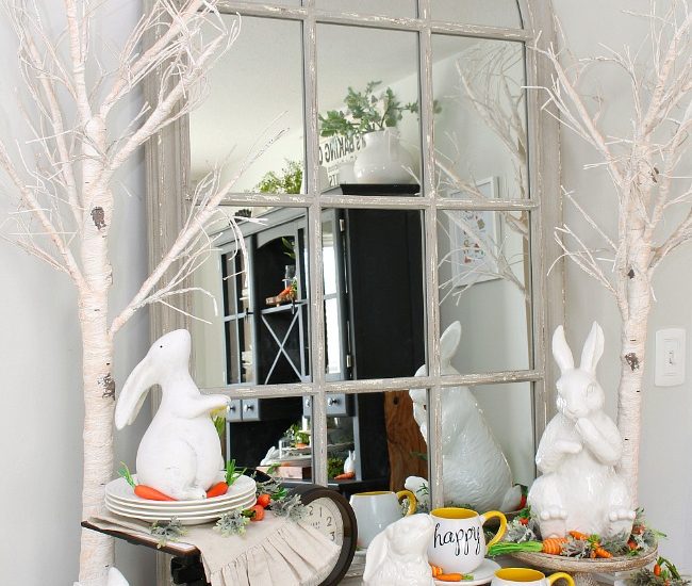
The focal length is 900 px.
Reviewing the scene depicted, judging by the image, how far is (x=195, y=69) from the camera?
4.57ft

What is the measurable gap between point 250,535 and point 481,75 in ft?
3.64

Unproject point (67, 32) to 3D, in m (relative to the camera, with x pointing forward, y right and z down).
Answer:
(1.51, -0.47, -0.44)

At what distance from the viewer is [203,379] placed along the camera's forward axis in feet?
5.50

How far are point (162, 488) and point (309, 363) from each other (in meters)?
0.47

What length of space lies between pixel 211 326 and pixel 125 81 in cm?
48

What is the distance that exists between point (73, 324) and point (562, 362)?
892mm

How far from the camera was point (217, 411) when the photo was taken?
1420 mm

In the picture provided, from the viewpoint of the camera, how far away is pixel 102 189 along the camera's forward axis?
54.3 inches

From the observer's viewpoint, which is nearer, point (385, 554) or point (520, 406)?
point (385, 554)

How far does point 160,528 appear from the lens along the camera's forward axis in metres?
1.29

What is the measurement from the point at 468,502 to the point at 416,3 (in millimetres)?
1038

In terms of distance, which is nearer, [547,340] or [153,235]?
[153,235]

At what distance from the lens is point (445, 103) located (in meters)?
1.88

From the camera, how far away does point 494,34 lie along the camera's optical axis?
6.39 ft

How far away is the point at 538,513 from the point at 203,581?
0.63 metres

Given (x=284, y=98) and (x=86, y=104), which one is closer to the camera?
(x=86, y=104)

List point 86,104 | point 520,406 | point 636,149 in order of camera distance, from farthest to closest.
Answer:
point 520,406
point 636,149
point 86,104

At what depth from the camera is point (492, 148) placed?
1942 mm

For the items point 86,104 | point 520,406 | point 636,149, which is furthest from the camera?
point 520,406

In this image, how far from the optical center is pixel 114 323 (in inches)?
55.2

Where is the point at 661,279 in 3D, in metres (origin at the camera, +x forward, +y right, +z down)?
(1.85, 0.65, -0.03)

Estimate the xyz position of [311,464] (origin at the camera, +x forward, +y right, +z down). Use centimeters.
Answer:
(173, -7, 33)
